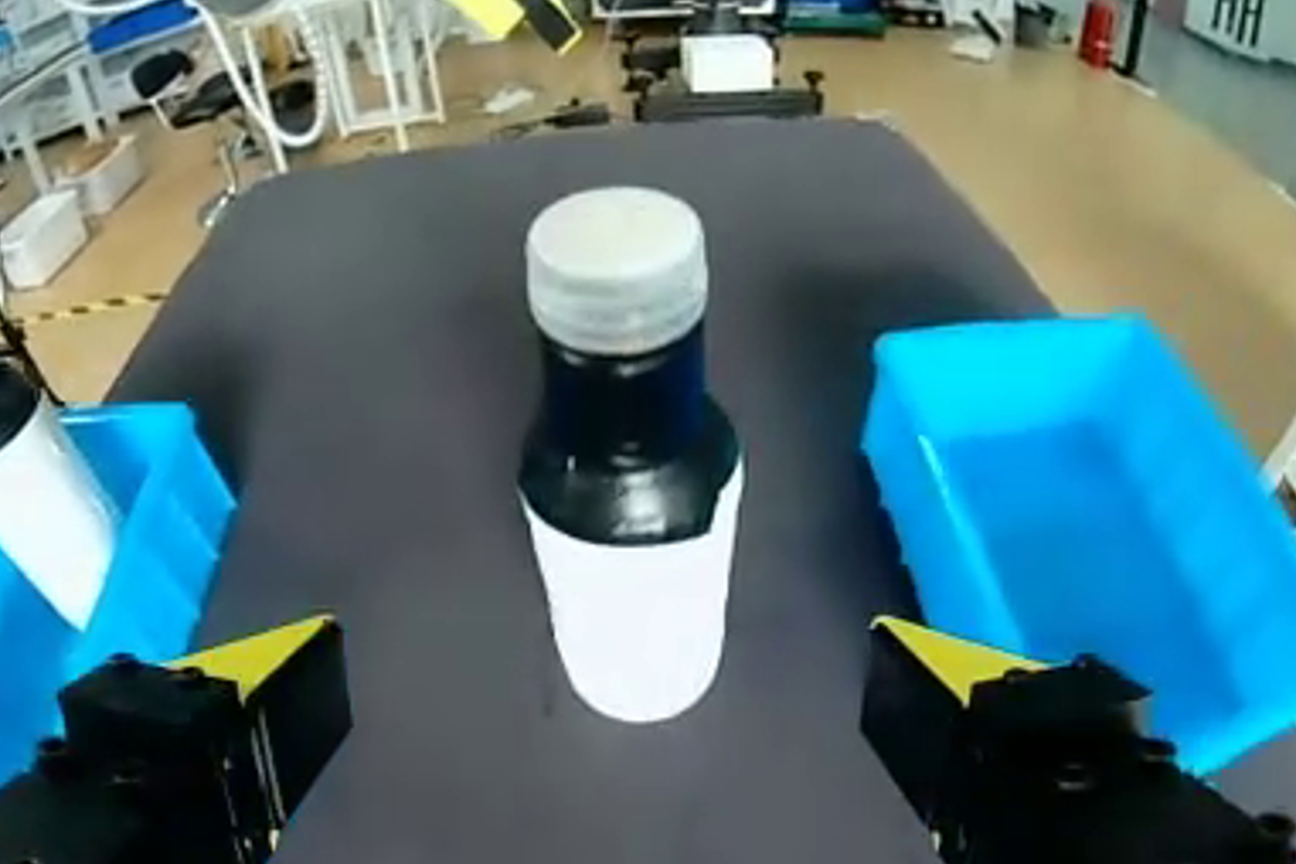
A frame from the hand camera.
Can you estimate how wide the cap at <620, 250> actually is (centimetres)?
Answer:
3.8 cm
Judging from the image, how far is the blue bin at <1073, 501> from the cap at <620, 250> (centimetres)?
Answer:
29.2 cm
Depth check: which is nearer the camera, the cap at <620, 250> or the blue bin at <1073, 501>?
Answer:
The cap
